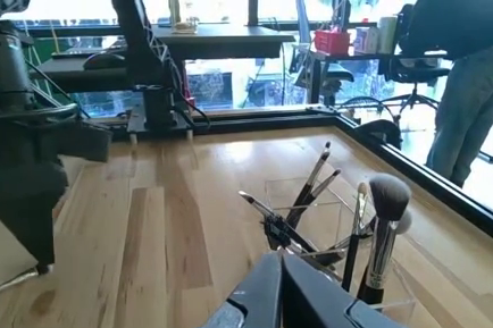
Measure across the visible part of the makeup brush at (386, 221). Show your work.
Actual size ≈ 8.3 cm
Edge pixels: (378, 303), (391, 175)
Size in pixels = sqrt((391 - 378)^2 + (303 - 175)^2) = 129 px
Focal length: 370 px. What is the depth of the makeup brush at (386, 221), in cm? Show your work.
Distance from the camera = focal length * actual size / size in pixels = 370 * 8.3 / 129 = 23.8 cm
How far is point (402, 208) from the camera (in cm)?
22.2
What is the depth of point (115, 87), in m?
1.085
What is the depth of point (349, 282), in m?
0.260
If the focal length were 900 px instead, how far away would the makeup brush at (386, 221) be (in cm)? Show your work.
Distance from the camera = focal length * actual size / size in pixels = 900 * 8.3 / 129 = 57.9 cm
